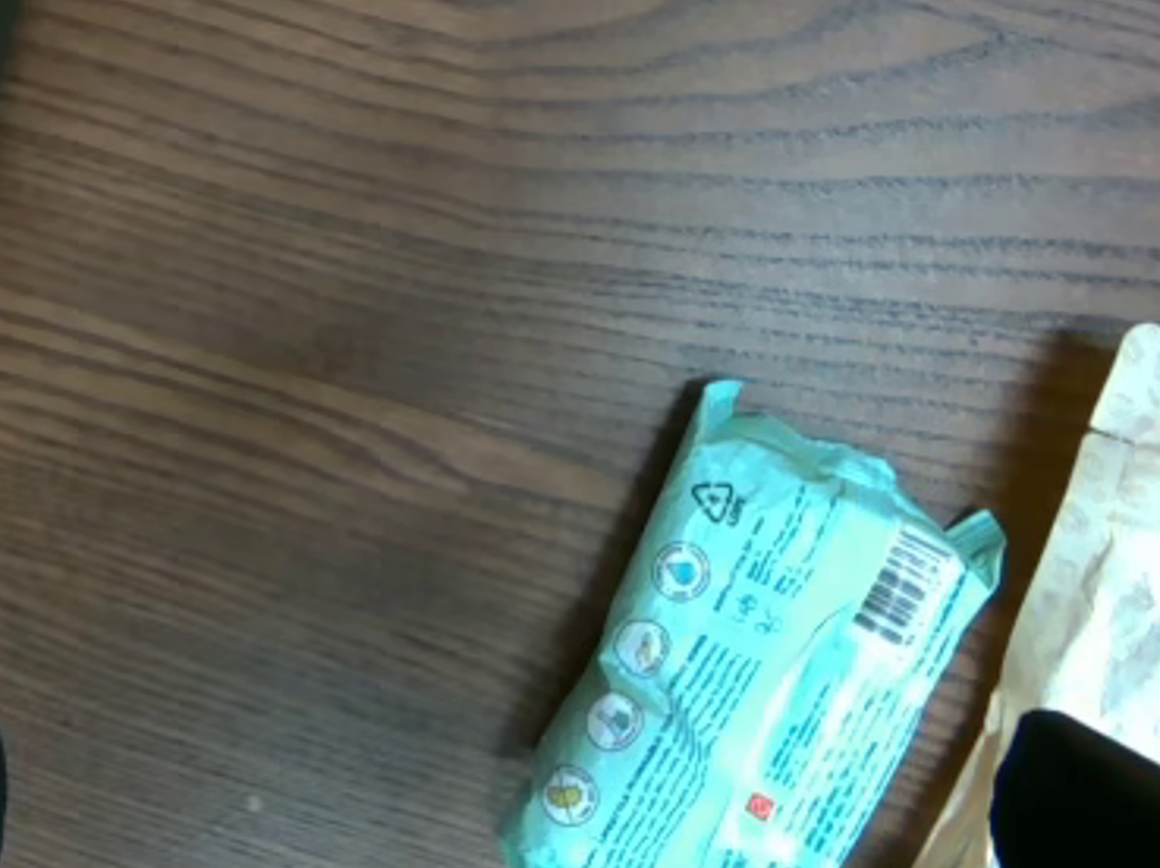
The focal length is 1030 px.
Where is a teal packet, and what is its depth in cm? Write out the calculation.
Location: (721, 746)
Edges: (609, 626), (892, 777)
Size in the image = √((892 - 609)² + (777 - 626)²) = 321 px
Physical size ≈ 7.2 cm
Depth = focal length × physical size / size in the image = 1030 × 7.2 / 321 = 23.1 cm
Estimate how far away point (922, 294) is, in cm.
24.2
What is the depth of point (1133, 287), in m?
0.238
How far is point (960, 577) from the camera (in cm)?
22.5
